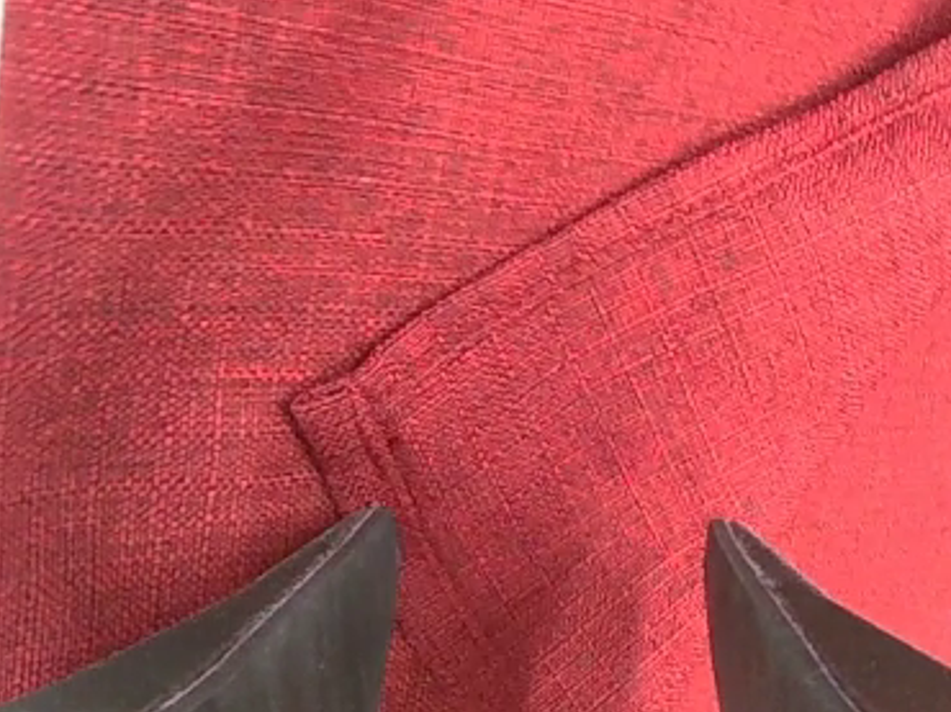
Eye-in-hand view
[request] How far are the tips of the gripper jaws from the napkin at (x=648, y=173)? In cm, please.
[reply] 6 centimeters
